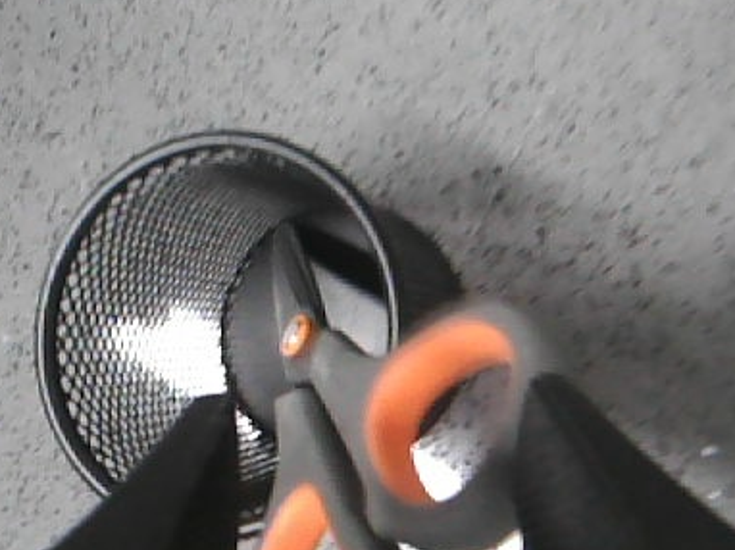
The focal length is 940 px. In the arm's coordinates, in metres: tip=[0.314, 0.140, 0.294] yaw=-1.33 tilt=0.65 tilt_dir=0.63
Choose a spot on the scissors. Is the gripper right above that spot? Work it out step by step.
Scissors: at (354, 410)
Going straight down, the gripper lands at: (545, 430)
Error right in the image ~ -0.016 m
Error up in the image ~ 0.006 m
Image right, in the arm's axes = (cos(yaw), sin(yaw)) = (cos(-1.33), sin(-1.33)) = (0.238, -0.971)
Image up, in the arm's axes = (-sin(yaw), cos(yaw)) = (0.971, 0.238)
Move = error right * image right + error up * image up = -0.016 * (0.238, -0.971) + 0.006 * (0.971, 0.238) = (0.002, 0.017) m
Goal = tip + move = (0.314, 0.140) + (0.002, 0.017) = (0.316, 0.157) m
Length of the move = sqrt(0.002**2 + 0.017**2) = 0.017 m
Lined up (within 0.02 m)? 0.017 < 0.02, so yes
